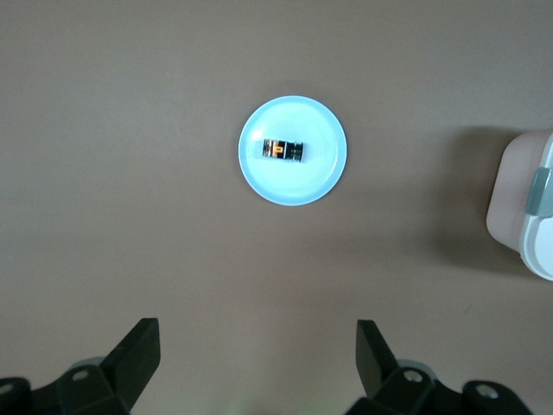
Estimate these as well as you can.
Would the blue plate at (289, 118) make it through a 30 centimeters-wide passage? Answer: yes
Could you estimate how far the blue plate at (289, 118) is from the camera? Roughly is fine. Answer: 23 inches
